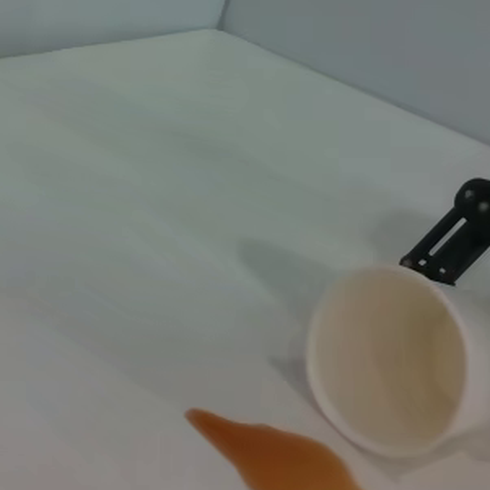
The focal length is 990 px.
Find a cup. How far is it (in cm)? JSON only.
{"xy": [417, 362], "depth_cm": 41.8}
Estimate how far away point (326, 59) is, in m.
0.929
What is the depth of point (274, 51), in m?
0.957
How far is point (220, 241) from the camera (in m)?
0.525
